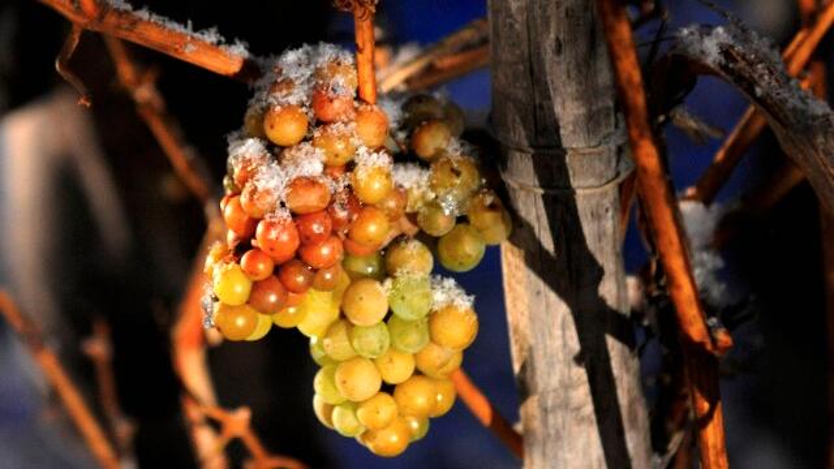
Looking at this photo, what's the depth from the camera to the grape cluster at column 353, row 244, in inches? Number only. 16.2
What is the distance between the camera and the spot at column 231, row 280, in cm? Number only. 39.6
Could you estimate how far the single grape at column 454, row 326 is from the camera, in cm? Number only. 42.0
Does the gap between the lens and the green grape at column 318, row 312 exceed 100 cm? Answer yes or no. no
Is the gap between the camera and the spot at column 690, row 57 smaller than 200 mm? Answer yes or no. no
